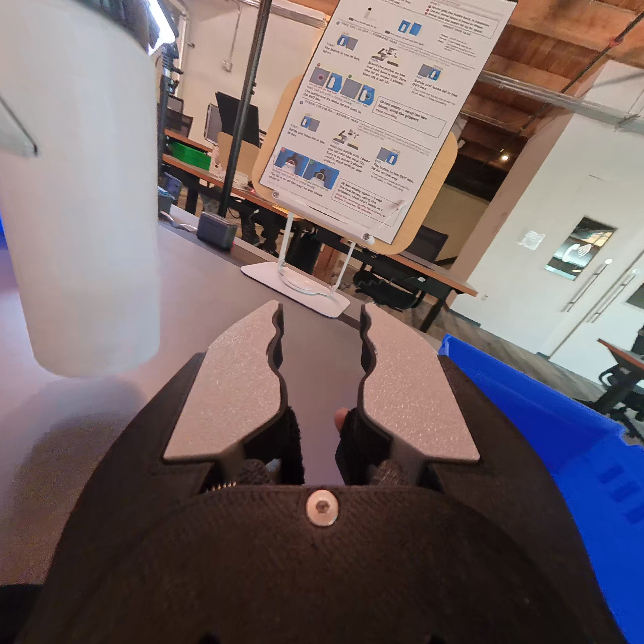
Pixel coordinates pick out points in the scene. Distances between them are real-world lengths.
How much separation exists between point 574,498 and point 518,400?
11.3cm

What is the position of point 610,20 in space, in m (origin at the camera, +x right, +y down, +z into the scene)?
(2.815, -2.933, 2.632)

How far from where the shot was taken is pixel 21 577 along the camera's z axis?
0.12 m

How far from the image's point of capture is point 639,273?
11.830ft

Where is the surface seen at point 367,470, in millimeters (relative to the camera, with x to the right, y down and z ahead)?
(36, 118, 215)

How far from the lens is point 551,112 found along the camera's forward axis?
406.5 cm

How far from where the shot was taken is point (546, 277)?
3938mm

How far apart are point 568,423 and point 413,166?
1.454ft

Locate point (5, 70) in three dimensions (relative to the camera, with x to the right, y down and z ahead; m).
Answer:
(-0.126, -0.100, 0.107)

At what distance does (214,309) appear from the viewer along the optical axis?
0.38 meters

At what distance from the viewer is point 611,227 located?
3.56m

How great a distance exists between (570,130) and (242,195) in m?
4.30

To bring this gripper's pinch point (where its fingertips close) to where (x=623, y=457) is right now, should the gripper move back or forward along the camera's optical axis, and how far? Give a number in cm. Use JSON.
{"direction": "forward", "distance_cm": 14.1}

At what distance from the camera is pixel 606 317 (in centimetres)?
384.6

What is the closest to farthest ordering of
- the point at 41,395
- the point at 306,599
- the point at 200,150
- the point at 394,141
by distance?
1. the point at 306,599
2. the point at 41,395
3. the point at 394,141
4. the point at 200,150

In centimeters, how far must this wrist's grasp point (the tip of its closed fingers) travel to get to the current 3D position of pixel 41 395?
21.2

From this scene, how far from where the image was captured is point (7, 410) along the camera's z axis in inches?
6.90

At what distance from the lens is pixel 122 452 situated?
6.3cm

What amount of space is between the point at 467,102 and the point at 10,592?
6757 mm

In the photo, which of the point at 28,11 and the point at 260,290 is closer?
the point at 28,11

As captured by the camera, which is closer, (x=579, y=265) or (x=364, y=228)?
(x=364, y=228)

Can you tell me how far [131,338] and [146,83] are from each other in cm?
14.5

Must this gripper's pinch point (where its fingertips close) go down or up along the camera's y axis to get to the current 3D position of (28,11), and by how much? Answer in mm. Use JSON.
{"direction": "up", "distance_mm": 109}

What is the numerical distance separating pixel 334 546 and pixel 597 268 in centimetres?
535.4

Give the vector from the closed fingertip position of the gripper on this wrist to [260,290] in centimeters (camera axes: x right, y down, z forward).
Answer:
(-11.3, -5.1, 36.2)

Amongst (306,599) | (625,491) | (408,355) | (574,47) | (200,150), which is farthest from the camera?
(574,47)

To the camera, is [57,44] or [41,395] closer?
[57,44]
